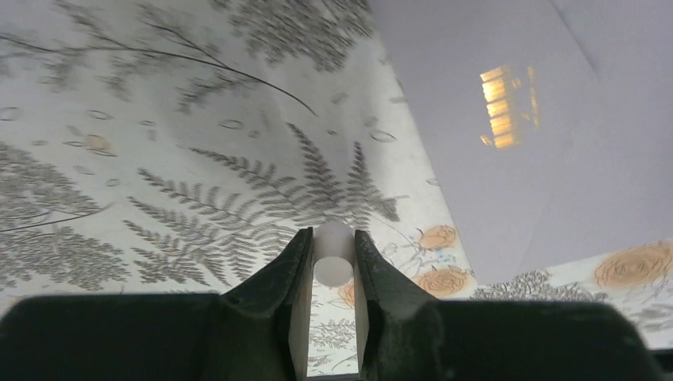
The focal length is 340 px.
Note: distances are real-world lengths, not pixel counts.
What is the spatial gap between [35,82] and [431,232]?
176mm

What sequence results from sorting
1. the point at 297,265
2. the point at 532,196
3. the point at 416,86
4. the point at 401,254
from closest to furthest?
1. the point at 297,265
2. the point at 416,86
3. the point at 532,196
4. the point at 401,254

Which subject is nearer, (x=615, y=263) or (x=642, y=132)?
(x=642, y=132)

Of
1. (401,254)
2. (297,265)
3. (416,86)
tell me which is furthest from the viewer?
(401,254)

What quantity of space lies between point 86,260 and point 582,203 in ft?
0.853

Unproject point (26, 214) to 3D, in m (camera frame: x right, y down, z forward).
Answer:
(-0.155, 0.010, 0.168)

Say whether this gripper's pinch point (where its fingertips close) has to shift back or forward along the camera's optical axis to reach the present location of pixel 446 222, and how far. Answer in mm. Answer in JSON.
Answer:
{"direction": "forward", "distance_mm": 18}

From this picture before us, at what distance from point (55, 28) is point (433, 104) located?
0.131 m

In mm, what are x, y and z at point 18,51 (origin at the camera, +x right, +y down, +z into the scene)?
(-110, -49, 117)

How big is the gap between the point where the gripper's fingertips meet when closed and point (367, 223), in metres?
0.025

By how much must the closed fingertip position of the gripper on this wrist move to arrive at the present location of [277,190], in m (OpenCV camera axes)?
(-0.025, -0.020, 0.007)

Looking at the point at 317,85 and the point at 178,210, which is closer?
the point at 317,85

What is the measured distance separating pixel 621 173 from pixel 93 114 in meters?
0.219

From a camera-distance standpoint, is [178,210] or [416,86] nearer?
[416,86]

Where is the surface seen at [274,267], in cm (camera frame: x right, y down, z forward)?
(-1.8, 2.1, 9.9)

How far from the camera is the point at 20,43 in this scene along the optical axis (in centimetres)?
11.5

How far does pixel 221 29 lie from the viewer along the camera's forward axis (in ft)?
0.365

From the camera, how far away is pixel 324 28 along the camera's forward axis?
0.111 metres

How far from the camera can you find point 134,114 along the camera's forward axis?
0.432ft

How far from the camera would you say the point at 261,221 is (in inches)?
6.64

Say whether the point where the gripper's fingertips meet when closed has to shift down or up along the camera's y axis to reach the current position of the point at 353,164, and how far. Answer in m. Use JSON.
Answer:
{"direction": "up", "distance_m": 0.031}

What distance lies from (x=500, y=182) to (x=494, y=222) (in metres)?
0.025

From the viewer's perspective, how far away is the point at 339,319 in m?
0.228

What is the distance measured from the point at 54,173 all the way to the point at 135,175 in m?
0.036

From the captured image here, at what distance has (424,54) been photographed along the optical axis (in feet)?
0.377

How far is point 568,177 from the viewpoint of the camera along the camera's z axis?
0.147 m

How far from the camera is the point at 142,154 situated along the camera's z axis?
5.66 inches
